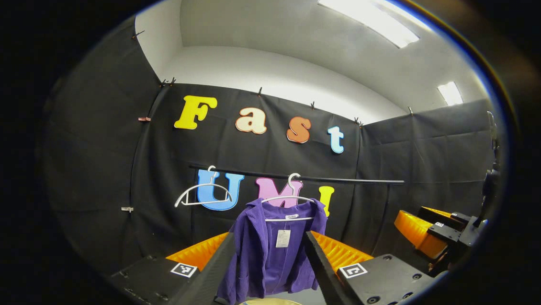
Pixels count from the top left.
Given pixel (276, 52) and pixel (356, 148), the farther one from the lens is pixel (276, 52).
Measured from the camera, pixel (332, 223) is 99.5 cm away.
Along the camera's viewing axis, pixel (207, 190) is 90.1 cm out.
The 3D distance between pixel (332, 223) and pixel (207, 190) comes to 96.2 cm.
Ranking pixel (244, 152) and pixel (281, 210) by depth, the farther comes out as pixel (244, 152).
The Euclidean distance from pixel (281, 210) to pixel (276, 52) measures 256.0 cm.
